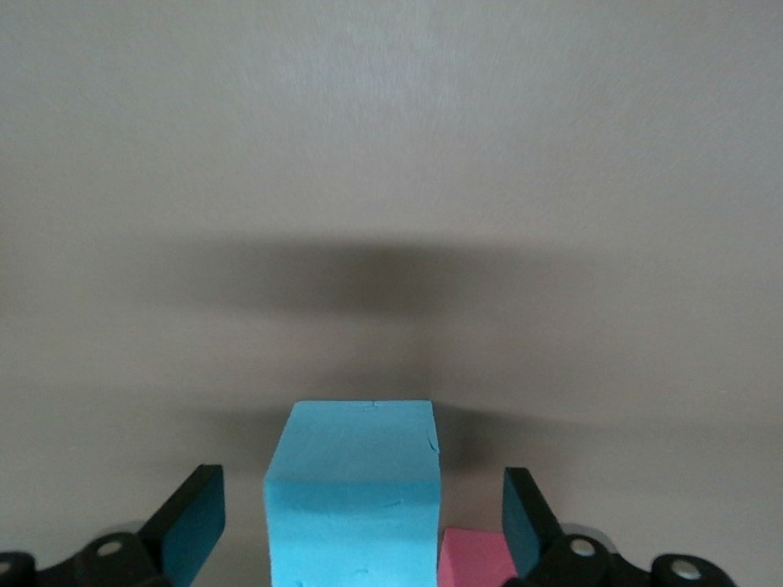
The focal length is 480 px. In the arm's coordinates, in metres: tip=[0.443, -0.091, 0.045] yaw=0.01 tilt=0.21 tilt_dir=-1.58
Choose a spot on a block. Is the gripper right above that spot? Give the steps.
Block: pixel (351, 486)
Going straight down, the gripper lands at: (365, 478)
Gap right in the image ≈ -0.005 m
Gap up in the image ≈ 0.001 m
Image right, in the arm's axes = (cos(yaw), sin(yaw)) = (cos(0.01), sin(0.01)) = (1.000, 0.010)
Image up, in the arm's axes = (-sin(yaw), cos(yaw)) = (-0.010, 1.000)
Move = gap right × image right + gap up × image up = -0.005 × (1.000, 0.010) + 0.001 × (-0.010, 1.000) = (-0.005, 0.001) m
New position = tip + move = (0.443, -0.091) + (-0.005, 0.001) = (0.438, -0.090) m
Length of the move = √((-0.005)² + 0.001²) = 0.005 m
Lined up (within 0.02 m)? 0.005 < 0.02, so yes
